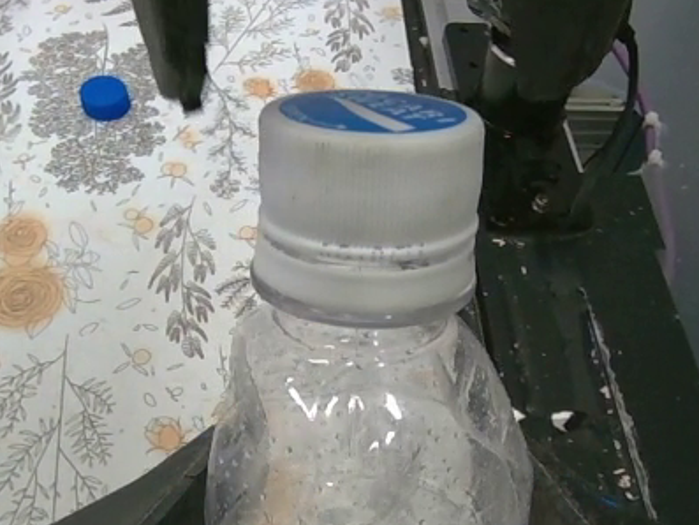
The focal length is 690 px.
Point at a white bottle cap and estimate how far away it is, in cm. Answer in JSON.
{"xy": [368, 173], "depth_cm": 8.1}
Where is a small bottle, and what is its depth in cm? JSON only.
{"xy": [368, 478], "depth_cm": 9.8}
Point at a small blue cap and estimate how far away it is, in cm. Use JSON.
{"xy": [103, 94], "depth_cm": 43.6}
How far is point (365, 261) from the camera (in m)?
0.086
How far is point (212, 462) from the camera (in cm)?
11.5
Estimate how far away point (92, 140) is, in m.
0.431
